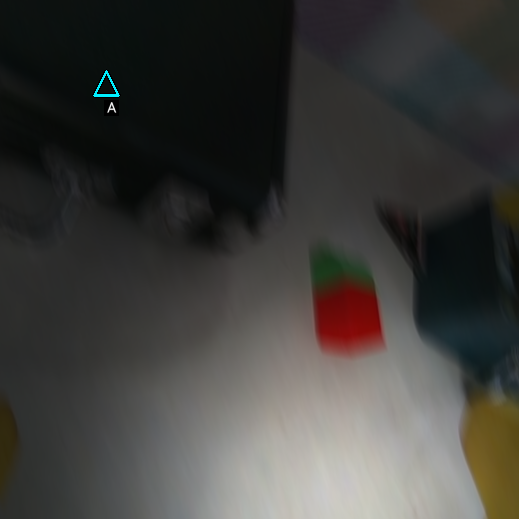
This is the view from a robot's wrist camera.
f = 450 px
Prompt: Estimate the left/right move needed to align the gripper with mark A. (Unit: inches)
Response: 2.3 inches left

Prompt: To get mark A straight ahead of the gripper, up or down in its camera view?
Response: Up

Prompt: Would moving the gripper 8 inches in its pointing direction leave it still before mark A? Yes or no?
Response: No

